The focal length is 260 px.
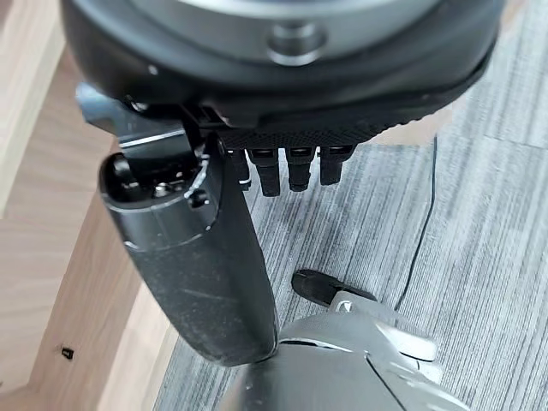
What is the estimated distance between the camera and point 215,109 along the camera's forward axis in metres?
0.061

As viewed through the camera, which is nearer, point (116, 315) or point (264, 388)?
point (264, 388)

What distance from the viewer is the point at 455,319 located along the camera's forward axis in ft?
1.746

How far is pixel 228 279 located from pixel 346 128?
5.8cm

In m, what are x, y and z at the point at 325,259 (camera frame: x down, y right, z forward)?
(0.103, 0.118, 0.581)

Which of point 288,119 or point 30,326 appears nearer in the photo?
point 288,119

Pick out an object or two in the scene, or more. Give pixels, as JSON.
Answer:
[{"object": "grey carpet", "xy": [479, 223]}]

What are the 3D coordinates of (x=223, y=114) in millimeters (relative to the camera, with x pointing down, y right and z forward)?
(-24, -12, 62)

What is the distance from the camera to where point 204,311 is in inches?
3.37

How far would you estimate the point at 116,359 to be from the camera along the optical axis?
0.476m

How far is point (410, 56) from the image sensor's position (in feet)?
0.159

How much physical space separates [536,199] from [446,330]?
326 mm

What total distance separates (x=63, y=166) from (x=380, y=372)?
2.017 ft

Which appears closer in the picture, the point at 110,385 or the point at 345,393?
the point at 345,393

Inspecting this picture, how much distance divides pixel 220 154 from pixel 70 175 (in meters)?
0.596

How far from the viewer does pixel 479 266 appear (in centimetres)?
53.7

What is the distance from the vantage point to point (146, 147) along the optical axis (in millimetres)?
64

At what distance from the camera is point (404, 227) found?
0.565 meters
